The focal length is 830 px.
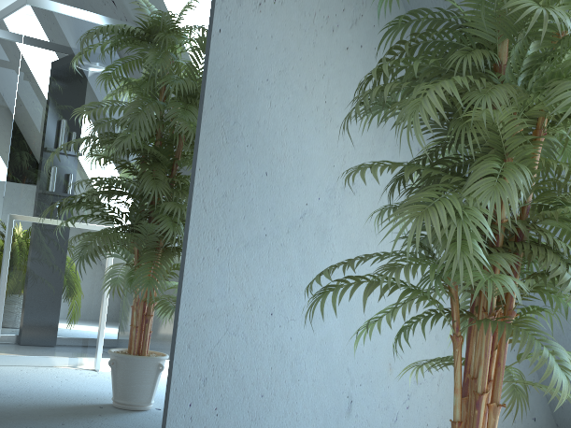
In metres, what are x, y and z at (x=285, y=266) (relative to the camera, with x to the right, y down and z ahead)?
(0.00, 0.20, 3.11)

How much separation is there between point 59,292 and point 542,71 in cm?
160

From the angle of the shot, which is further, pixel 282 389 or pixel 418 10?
pixel 282 389

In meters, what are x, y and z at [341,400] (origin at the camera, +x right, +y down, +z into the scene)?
(0.22, 0.74, 3.27)

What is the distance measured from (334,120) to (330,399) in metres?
1.10

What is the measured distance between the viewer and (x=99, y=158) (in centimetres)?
271

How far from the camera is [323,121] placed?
3200 millimetres

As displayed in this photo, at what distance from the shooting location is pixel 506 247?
83.8 inches

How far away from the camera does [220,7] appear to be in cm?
294

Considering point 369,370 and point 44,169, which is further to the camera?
point 369,370

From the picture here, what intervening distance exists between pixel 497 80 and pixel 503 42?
13cm

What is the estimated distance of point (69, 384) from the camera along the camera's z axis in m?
2.66

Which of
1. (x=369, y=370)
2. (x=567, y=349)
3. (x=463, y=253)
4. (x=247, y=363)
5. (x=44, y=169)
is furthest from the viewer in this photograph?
(x=567, y=349)

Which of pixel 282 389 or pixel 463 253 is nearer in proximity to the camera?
pixel 463 253

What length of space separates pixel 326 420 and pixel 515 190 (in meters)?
1.61

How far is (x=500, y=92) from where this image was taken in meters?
1.94

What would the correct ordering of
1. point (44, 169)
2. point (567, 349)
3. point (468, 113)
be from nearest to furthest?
point (468, 113)
point (44, 169)
point (567, 349)

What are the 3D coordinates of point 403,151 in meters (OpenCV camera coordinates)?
(0.49, -0.26, 3.43)

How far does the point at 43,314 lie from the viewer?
8.58 feet

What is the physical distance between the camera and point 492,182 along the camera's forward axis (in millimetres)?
1940

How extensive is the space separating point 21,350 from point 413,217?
4.54 ft

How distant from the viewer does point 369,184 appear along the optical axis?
10.9 ft

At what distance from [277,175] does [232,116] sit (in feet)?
0.92
